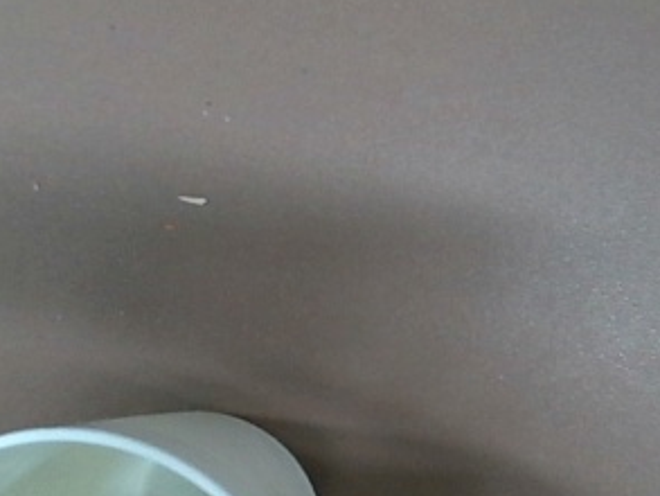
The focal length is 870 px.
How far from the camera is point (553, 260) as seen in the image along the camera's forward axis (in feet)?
0.649

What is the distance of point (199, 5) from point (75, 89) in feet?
0.118

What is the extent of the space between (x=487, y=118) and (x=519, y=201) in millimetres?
21

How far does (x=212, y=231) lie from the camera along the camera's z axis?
8.17 inches

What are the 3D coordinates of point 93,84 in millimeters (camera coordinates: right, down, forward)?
(-57, -39, 212)

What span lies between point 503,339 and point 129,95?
10.5cm

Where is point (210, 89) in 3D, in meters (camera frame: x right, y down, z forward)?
(-0.028, -0.037, 0.209)

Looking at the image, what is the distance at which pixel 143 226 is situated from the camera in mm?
209

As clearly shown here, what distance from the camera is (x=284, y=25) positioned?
0.679 feet

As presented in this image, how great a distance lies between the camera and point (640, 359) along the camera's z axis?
19.5cm

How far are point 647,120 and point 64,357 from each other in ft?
0.484

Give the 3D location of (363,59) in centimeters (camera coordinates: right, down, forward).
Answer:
(0.8, -4.4, 20.4)

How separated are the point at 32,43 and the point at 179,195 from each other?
52mm

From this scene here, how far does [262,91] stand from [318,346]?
61mm

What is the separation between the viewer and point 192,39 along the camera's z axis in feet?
0.687

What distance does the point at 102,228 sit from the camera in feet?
0.691

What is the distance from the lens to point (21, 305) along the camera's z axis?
212 mm

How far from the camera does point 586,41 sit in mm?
198
